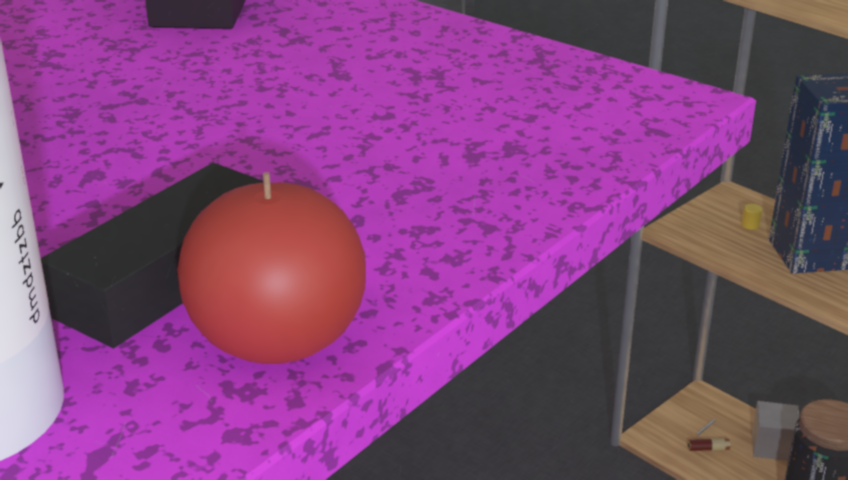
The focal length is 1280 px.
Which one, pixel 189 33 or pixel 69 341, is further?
pixel 189 33

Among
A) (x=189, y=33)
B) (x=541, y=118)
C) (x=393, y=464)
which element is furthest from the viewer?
(x=393, y=464)

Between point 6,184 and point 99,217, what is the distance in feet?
0.606

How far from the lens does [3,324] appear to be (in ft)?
1.450

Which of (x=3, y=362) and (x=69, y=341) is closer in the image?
(x=3, y=362)

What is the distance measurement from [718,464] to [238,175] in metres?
1.110

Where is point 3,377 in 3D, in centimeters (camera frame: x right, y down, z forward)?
(-14.8, 4.8, 45.0)

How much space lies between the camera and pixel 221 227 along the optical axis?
18.94 inches

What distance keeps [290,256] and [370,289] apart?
91 millimetres

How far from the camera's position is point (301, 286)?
47.4 cm

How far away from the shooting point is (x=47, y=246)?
58.9 cm

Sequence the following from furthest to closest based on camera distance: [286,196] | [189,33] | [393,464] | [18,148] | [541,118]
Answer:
[393,464] → [189,33] → [541,118] → [286,196] → [18,148]

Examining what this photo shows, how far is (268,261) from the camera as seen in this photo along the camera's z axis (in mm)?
472

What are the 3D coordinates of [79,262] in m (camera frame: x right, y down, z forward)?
(-0.140, 0.009, 0.523)

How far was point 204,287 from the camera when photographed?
479mm

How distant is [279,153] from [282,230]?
19.7cm

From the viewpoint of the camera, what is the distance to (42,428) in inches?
18.70

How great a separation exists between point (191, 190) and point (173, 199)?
0.011 meters

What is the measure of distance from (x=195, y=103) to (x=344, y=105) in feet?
0.275

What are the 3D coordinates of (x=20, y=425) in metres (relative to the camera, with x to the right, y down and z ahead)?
(-0.146, 0.067, 0.464)

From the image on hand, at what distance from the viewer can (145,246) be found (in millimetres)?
533

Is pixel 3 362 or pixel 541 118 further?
pixel 541 118

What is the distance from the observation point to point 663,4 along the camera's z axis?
1.295 meters
